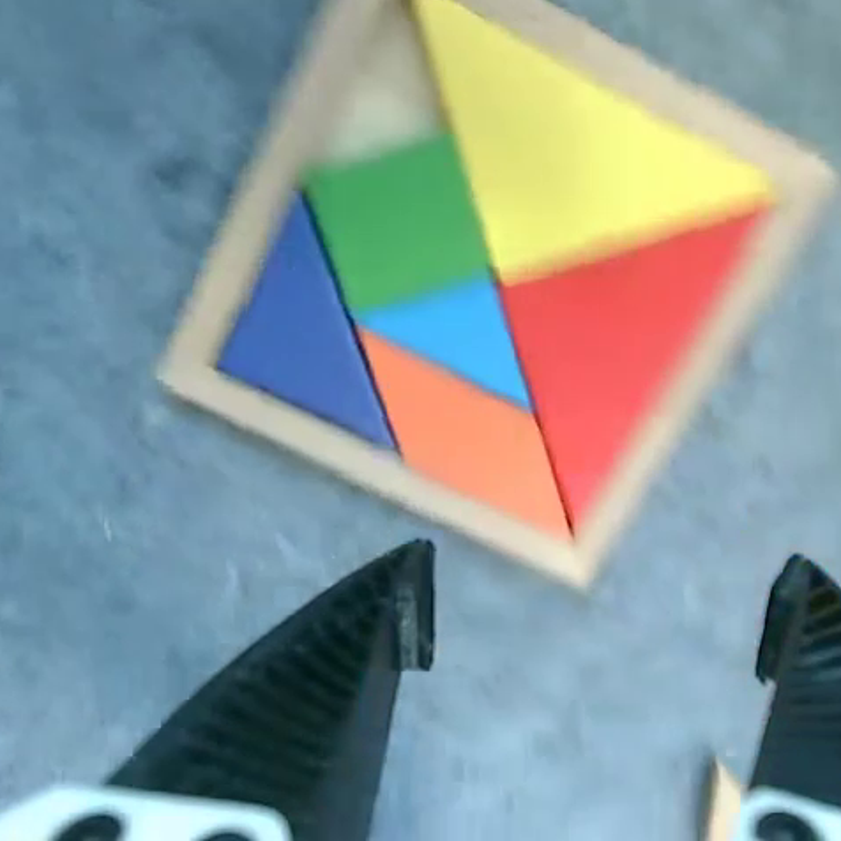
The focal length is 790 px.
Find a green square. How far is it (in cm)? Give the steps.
Pixel: (393, 223)
Edge pixels: (325, 244), (470, 203)
Size in the image = √((470 - 325)² + (244 - 203)²) = 151 px
Actual size ≈ 3.5 cm
Distance from the camera = focal length · actual size / size in the image = 790 · 3.5 / 151 = 18.3 cm
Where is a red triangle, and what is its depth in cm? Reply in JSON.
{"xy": [613, 347], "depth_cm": 19.1}
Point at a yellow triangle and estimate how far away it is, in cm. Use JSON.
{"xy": [580, 152], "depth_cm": 18.1}
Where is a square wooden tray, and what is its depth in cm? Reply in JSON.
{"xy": [675, 417], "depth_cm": 19.6}
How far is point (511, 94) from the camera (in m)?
0.179
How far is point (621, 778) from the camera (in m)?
0.229
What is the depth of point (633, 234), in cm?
18.5
